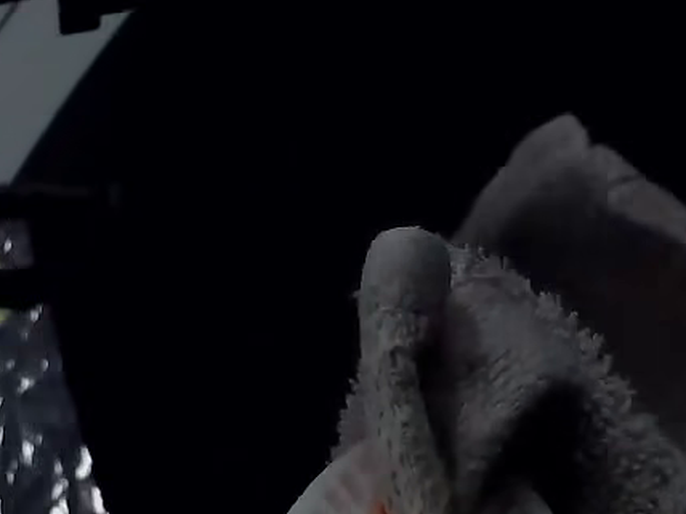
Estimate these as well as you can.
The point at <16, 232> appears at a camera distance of 43 centimetres.
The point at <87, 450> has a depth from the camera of 33 centimetres.
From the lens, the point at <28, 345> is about 37 centimetres away.
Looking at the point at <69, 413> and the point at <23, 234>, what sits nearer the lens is the point at <69, 413>.
